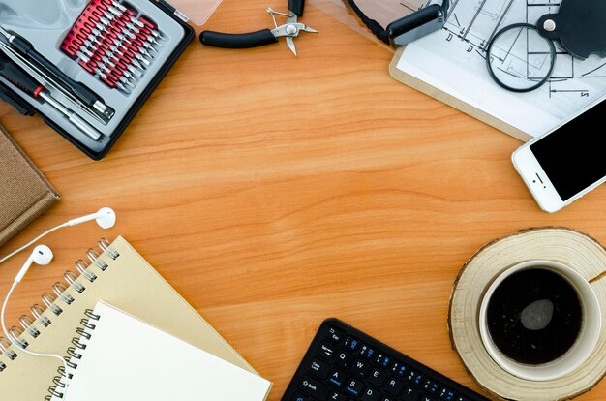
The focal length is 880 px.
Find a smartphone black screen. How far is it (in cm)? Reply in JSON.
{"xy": [575, 152], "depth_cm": 71.3}
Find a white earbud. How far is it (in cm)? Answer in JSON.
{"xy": [100, 217], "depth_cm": 74.4}
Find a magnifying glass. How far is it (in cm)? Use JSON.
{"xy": [520, 58], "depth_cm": 73.2}
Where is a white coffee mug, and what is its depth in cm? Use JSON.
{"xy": [578, 345], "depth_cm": 66.1}
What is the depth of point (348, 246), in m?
0.740
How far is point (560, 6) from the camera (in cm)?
72.6
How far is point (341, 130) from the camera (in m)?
0.743
